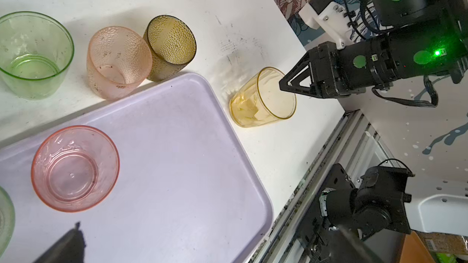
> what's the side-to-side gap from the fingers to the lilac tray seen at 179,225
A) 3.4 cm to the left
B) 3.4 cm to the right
A)
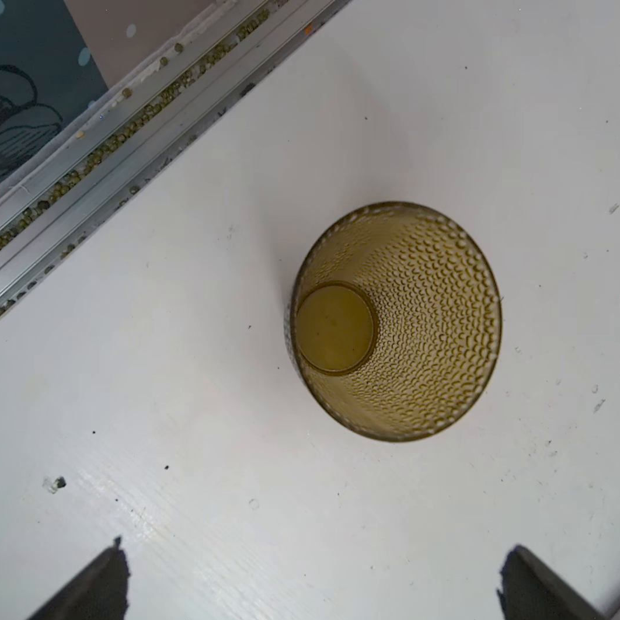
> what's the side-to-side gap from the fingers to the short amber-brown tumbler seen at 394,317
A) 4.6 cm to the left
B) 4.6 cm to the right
B)
